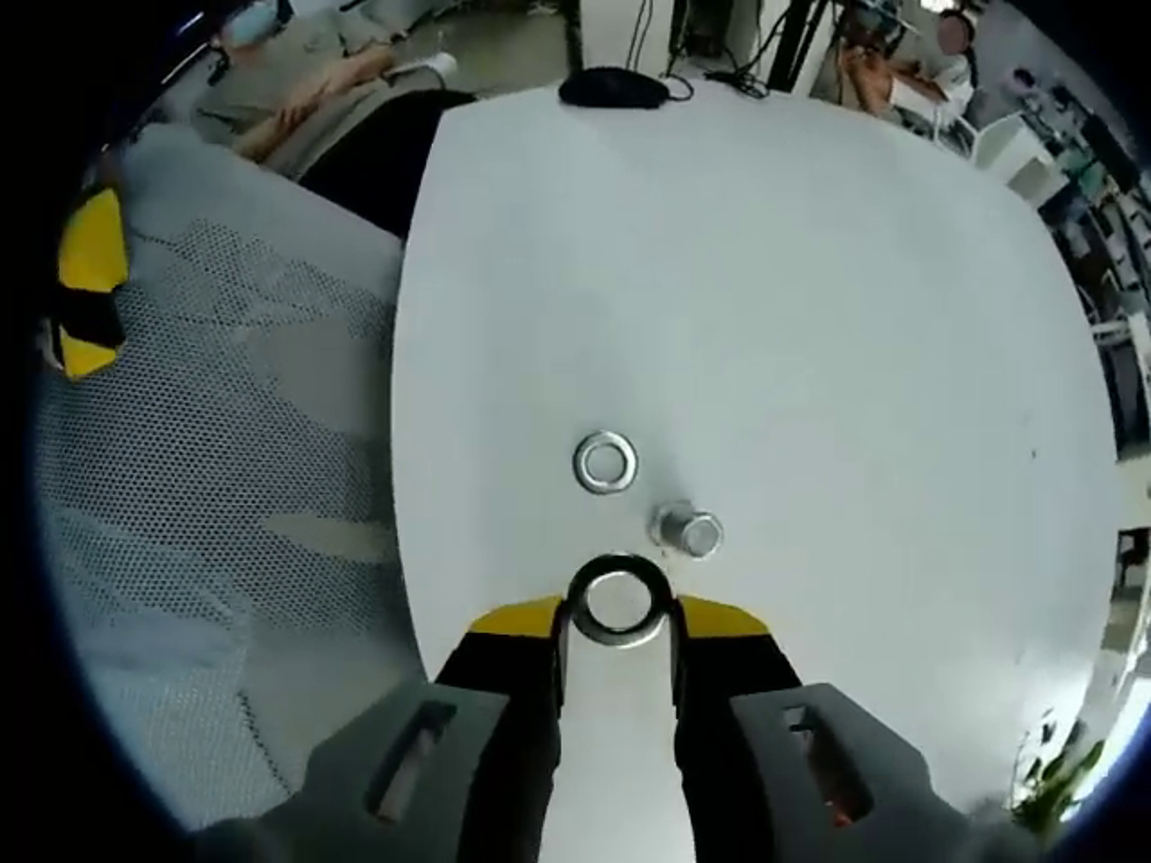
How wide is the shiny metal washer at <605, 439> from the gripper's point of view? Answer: My estimate is 3.6 cm.
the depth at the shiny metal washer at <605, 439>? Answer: Its depth is about 22.1 cm.
